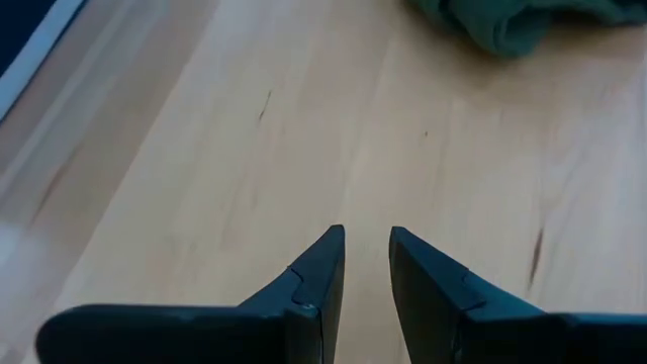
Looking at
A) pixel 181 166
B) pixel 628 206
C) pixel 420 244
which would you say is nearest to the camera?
pixel 420 244

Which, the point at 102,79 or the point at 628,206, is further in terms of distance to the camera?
the point at 102,79

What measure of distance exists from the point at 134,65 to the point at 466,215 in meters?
0.262

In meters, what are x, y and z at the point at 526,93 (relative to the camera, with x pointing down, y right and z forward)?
(-0.055, 0.119, 0.193)

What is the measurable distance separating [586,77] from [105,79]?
33.2 centimetres

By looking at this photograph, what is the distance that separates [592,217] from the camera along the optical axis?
162 mm

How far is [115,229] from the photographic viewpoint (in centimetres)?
20.1

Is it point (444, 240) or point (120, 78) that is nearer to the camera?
point (444, 240)

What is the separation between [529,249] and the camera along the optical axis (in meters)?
0.161

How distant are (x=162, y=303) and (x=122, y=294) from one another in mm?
26

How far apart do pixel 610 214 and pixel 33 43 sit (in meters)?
0.405

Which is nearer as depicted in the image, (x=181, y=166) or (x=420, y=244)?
(x=420, y=244)

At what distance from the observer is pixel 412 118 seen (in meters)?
0.198

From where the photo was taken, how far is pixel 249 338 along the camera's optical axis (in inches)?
1.40

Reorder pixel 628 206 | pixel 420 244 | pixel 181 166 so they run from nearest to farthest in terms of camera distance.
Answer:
1. pixel 420 244
2. pixel 628 206
3. pixel 181 166

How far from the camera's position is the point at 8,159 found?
0.236 metres

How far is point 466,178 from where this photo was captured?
7.06 inches

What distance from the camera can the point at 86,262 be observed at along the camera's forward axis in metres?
0.195

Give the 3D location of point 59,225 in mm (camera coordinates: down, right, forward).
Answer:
(26, -172, 208)

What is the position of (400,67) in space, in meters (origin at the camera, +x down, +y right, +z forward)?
(-0.077, 0.049, 0.213)

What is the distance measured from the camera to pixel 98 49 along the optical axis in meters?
0.267

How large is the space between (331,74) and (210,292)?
0.155m

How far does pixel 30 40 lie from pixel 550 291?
0.388 meters
